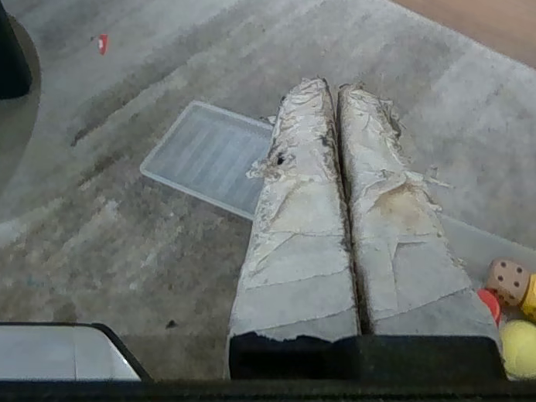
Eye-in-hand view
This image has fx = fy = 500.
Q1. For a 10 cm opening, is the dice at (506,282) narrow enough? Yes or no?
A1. Yes

